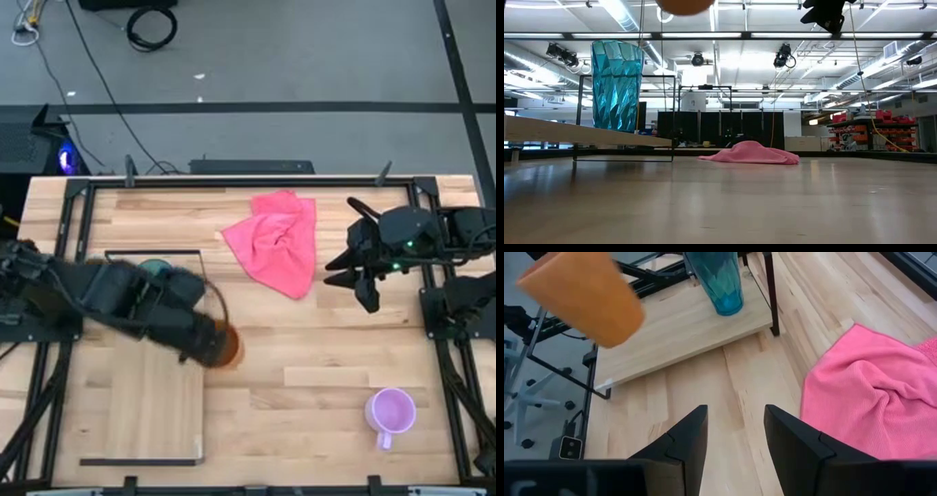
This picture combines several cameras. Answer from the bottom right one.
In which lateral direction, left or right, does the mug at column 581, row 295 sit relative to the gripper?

left

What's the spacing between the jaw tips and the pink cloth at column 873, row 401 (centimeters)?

28.2

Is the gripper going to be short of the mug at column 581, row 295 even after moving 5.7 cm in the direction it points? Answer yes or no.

yes

